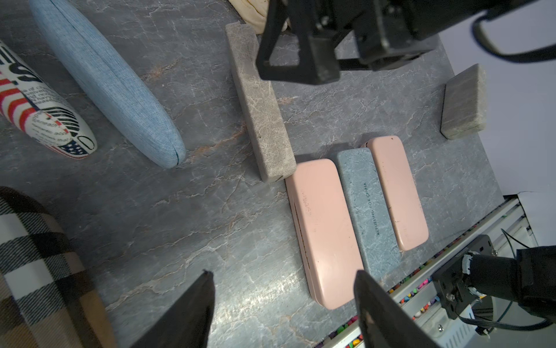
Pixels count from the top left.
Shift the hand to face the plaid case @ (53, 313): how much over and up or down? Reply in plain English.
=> To line the gripper up with the plaid case, it should move 0.140 m left and 0.039 m down.
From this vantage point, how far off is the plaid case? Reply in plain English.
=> The plaid case is at a depth of 0.120 m.
